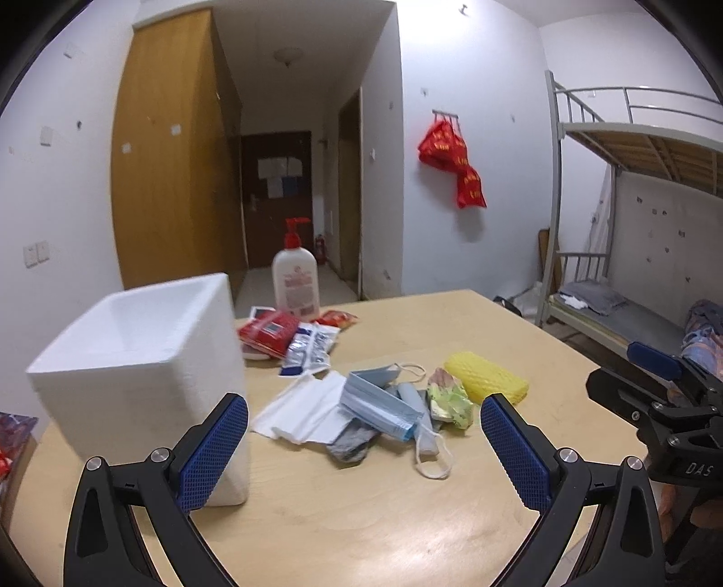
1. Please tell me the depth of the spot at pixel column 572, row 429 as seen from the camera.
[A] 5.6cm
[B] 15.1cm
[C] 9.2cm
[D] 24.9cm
D
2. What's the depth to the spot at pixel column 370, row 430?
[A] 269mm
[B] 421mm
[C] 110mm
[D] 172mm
A
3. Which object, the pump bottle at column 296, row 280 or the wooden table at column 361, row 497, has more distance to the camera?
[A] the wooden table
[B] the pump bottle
B
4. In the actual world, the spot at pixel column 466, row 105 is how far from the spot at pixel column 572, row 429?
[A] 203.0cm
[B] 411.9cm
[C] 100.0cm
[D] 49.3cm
A
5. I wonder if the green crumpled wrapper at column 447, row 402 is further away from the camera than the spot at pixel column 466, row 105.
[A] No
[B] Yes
A
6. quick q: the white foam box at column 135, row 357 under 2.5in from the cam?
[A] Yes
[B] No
B
